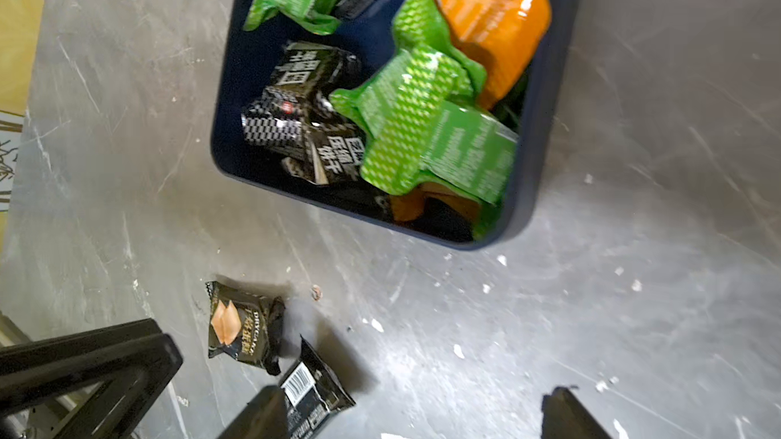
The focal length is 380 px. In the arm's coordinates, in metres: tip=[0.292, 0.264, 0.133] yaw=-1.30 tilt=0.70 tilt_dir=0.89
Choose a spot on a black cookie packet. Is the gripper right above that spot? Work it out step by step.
Black cookie packet: pixel (245, 317)
Going straight down, the gripper lands at: (508, 308)
Error right in the image: about -0.178 m
Error up in the image: about -0.021 m
Image right, in the arm's axes = (cos(yaw), sin(yaw)) = (cos(-1.30), sin(-1.30)) = (0.267, -0.964)
Image up, in the arm's axes = (-sin(yaw), cos(yaw)) = (0.964, 0.267)
Move = error right * image right + error up * image up = -0.178 * (0.267, -0.964) + (-0.021) * (0.964, 0.267) = (-0.068, 0.166) m
Goal = tip + move = (0.292, 0.264) + (-0.068, 0.166) = (0.224, 0.430) m
Length of the move = sqrt((-0.068)^2 + 0.166^2) = 0.179 m
Lined up (within 0.02 m)? 0.179 >= 0.02, so no
